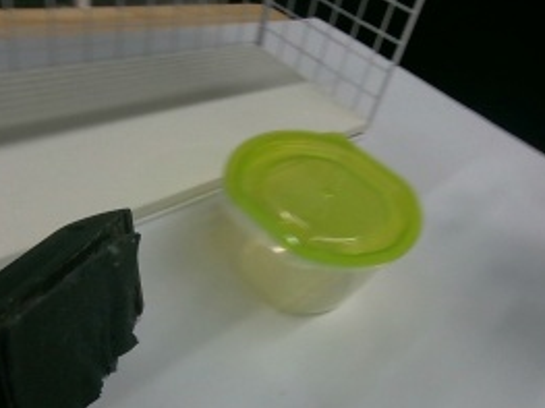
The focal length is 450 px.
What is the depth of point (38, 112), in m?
0.282
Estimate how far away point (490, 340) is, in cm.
27.7
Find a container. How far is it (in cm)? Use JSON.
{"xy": [322, 208], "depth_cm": 23.0}
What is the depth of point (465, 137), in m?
0.490
